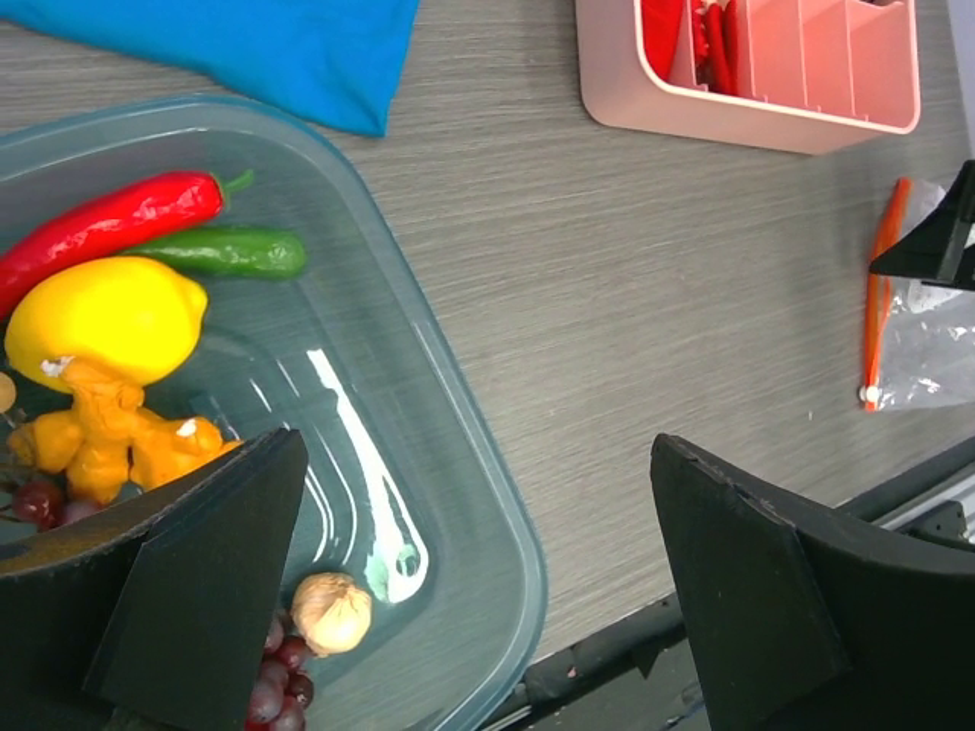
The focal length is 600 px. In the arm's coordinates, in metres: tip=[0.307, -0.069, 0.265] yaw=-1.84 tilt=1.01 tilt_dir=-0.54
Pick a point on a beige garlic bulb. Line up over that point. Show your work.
Beige garlic bulb: pixel (329, 608)
Where the gripper would land: (322, 426)
Error right in the image ≈ 0.000 m
Error up in the image ≈ -0.102 m
Image right, in the arm's axes = (cos(yaw), sin(yaw)) = (cos(-1.84), sin(-1.84)) = (-0.266, -0.964)
Image up, in the arm's axes = (-sin(yaw), cos(yaw)) = (0.964, -0.266)
Move = error right × image right + error up × image up = 0.000 × (-0.266, -0.964) + (-0.102) × (0.964, -0.266) = (-0.098, 0.027) m
Goal = tip + move = (0.307, -0.069) + (-0.098, 0.027) = (0.209, -0.042) m
Distance to move = √((-0.098)² + 0.027²) = 0.102 m
Lined up already (within 0.02 m)? 0.102 ≥ 0.02, so no
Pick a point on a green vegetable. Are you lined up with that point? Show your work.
Green vegetable: pixel (232, 250)
Where the gripper would land: (322, 426)
Error right in the image ≈ -0.056 m
Error up in the image ≈ 0.098 m
Image right, in the arm's axes = (cos(yaw), sin(yaw)) = (cos(-1.84), sin(-1.84)) = (-0.266, -0.964)
Image up, in the arm's axes = (-sin(yaw), cos(yaw)) = (0.964, -0.266)
Move = error right × image right + error up × image up = -0.056 × (-0.266, -0.964) + 0.098 × (0.964, -0.266) = (0.109, 0.028) m
Goal = tip + move = (0.307, -0.069) + (0.109, 0.028) = (0.416, -0.041) m
Distance to move = √(0.109² + 0.028²) = 0.113 m
Lined up (within 0.02 m)? 0.113 ≥ 0.02, so no
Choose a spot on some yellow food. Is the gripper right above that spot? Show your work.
Yellow food: pixel (124, 312)
Where the gripper would land: (322, 426)
Error right in the image ≈ -0.102 m
Error up in the image ≈ 0.055 m
Image right, in the arm's axes = (cos(yaw), sin(yaw)) = (cos(-1.84), sin(-1.84)) = (-0.266, -0.964)
Image up, in the arm's axes = (-sin(yaw), cos(yaw)) = (0.964, -0.266)
Move = error right × image right + error up × image up = -0.102 × (-0.266, -0.964) + 0.055 × (0.964, -0.266) = (0.080, 0.084) m
Goal = tip + move = (0.307, -0.069) + (0.080, 0.084) = (0.387, 0.015) m
Distance to move = √(0.080² + 0.084²) = 0.116 m
Lined up (within 0.02 m)? 0.116 ≥ 0.02, so no
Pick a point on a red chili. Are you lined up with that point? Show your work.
Red chili: pixel (171, 201)
Where the gripper would land: (322, 426)
Error right in the image ≈ -0.085 m
Error up in the image ≈ 0.113 m
Image right, in the arm's axes = (cos(yaw), sin(yaw)) = (cos(-1.84), sin(-1.84)) = (-0.266, -0.964)
Image up, in the arm's axes = (-sin(yaw), cos(yaw)) = (0.964, -0.266)
Move = error right × image right + error up × image up = -0.085 × (-0.266, -0.964) + 0.113 × (0.964, -0.266) = (0.132, 0.052) m
Goal = tip + move = (0.307, -0.069) + (0.132, 0.052) = (0.439, -0.017) m
Distance to move = √(0.132² + 0.052²) = 0.142 m
Lined up (within 0.02 m)? 0.142 ≥ 0.02, so no
